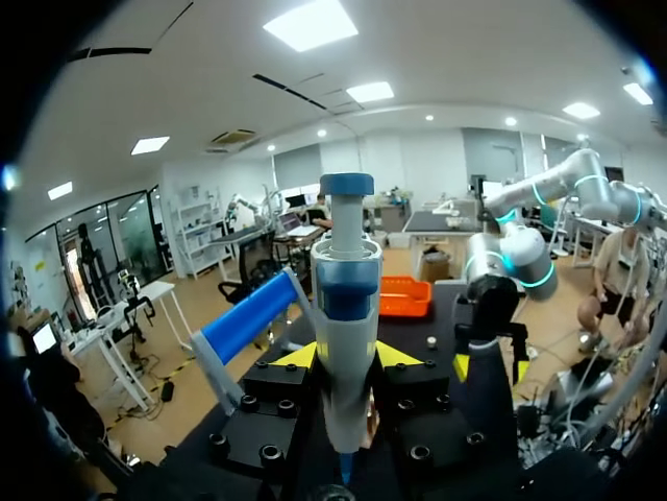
> please estimate depth for point (x=470, y=200)
~13.5 ft
> In the actual world, point (x=202, y=172) is how far from point (x=416, y=203)?
~17.0 ft
> distance camera point (x=460, y=224)
~6.0 ft
> Which object lies further away from the lens, point (x=416, y=203) or point (x=352, y=100)?
point (x=416, y=203)
> Point (x=352, y=100) is how far from point (x=361, y=90)?
~1.8 ft
> how far away is point (x=404, y=179) from point (x=460, y=224)
~11.9 ft
> Guess how far point (x=361, y=90) is from the lens.
~7.9 ft
> Depth to point (x=404, y=179), please.
~16.5 ft
